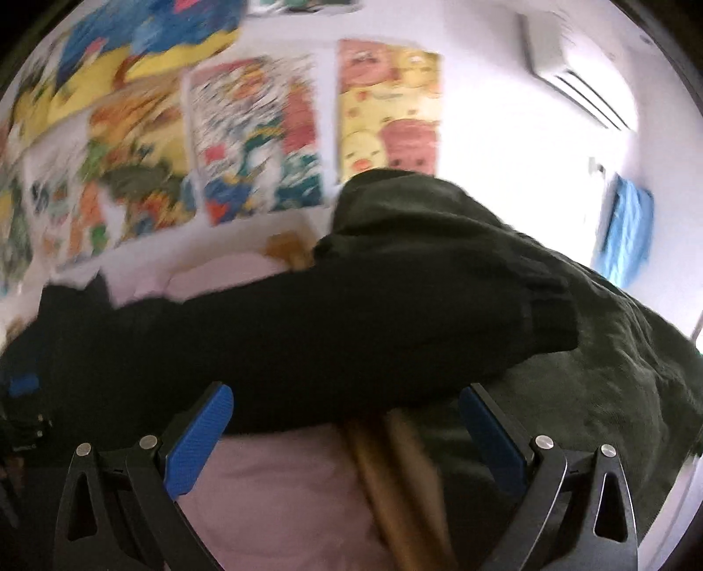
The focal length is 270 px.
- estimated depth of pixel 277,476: 0.19 m
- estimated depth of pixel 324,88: 0.43 m
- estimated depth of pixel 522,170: 0.66 m
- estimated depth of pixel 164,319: 0.33 m
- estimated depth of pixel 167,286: 0.47 m
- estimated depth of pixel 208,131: 0.42 m
